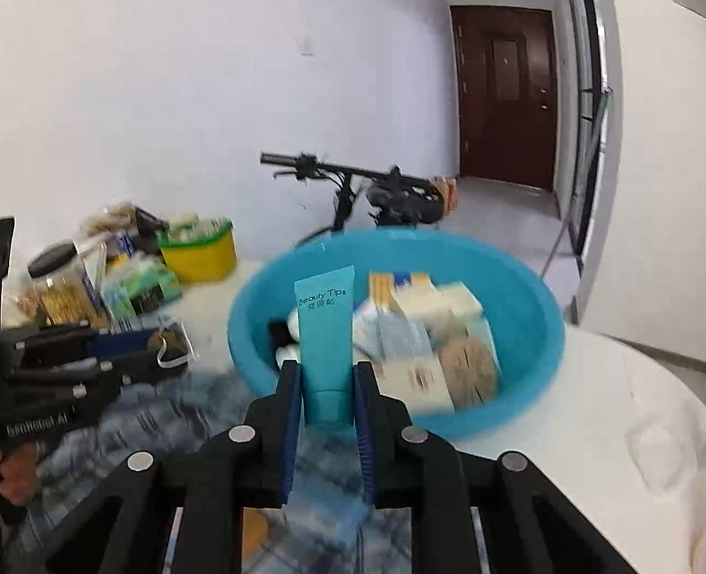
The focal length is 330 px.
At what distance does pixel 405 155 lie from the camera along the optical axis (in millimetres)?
2251

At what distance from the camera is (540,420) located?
294 millimetres

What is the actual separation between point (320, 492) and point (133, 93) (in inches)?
36.48

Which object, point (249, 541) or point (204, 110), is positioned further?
point (204, 110)

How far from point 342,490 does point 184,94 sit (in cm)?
99.1

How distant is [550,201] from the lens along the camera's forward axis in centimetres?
318.8

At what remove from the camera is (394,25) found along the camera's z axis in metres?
1.712

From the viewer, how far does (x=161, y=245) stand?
1.759 ft

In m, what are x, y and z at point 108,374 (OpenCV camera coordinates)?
(-0.121, 0.045, 0.130)

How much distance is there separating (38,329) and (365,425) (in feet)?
0.754

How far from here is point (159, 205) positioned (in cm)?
78.6

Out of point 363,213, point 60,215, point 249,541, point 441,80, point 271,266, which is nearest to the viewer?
point 249,541

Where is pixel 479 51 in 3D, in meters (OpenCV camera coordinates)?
(1.526, -2.667, 2.934)

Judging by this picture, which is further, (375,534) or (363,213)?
(363,213)

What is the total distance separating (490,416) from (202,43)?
109.9 centimetres

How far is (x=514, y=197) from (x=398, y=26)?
2.250m

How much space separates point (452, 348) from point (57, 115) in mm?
883

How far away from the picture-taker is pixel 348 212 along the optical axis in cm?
95.6

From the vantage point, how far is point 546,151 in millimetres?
3170

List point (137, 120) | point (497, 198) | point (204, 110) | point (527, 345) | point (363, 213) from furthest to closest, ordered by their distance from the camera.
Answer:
1. point (497, 198)
2. point (363, 213)
3. point (204, 110)
4. point (137, 120)
5. point (527, 345)

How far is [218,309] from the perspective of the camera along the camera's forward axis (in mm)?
506

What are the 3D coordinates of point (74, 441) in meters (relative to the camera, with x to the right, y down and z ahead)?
(-0.298, 0.173, 0.239)

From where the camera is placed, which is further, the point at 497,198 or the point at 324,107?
the point at 497,198
